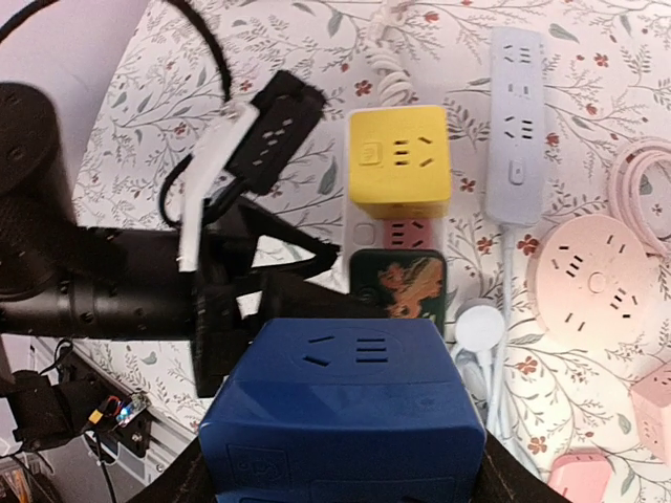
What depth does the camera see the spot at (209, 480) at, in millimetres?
Somewhere near 69 mm.
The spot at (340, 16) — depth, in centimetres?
Depth: 31.7 cm.
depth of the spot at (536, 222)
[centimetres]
23.0 cm, roughly.
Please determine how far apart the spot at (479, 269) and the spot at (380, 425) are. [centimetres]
About 22.8 cm.
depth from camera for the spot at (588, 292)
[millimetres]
Looks like 212 mm.
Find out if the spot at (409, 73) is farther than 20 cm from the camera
Yes.
